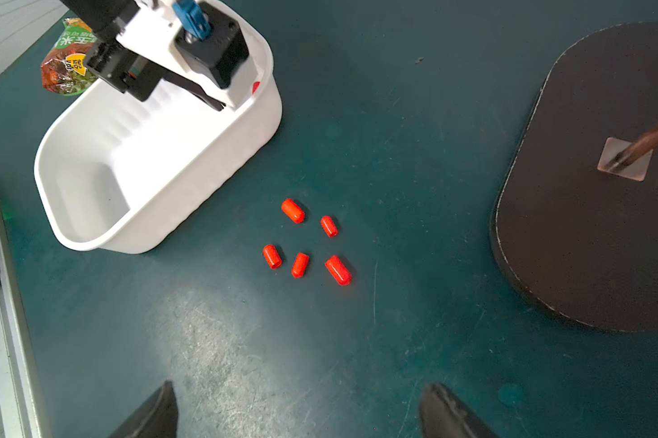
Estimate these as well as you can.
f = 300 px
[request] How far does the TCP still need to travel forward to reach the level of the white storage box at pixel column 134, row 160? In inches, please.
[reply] 12.0 in.
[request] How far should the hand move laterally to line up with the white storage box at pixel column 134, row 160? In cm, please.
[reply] Left 19.7 cm.
